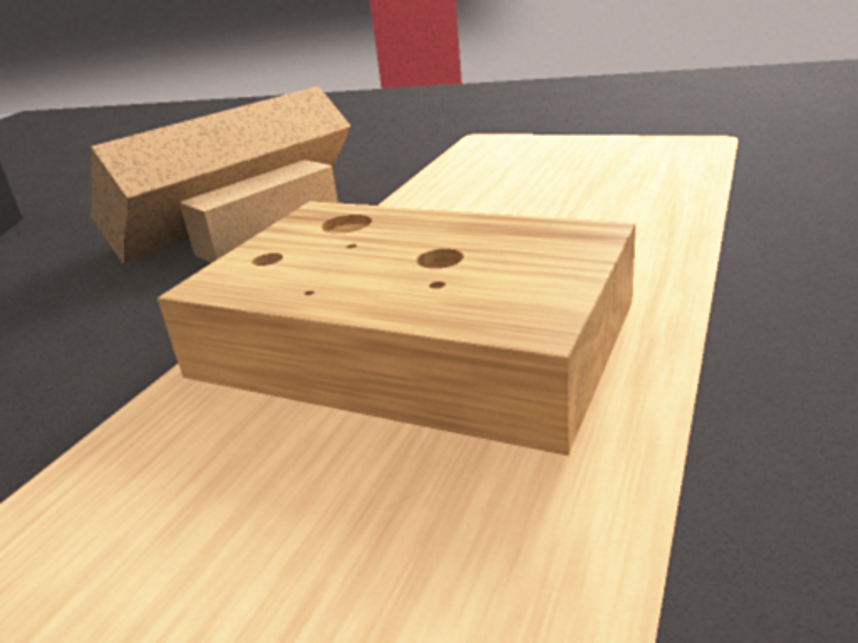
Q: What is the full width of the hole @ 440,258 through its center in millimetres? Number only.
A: 22
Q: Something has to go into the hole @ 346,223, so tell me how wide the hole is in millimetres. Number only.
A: 27
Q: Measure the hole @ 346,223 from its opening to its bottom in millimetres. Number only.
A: 6
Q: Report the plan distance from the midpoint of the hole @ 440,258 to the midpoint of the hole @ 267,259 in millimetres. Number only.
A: 86
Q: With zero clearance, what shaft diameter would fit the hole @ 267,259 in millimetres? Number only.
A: 16
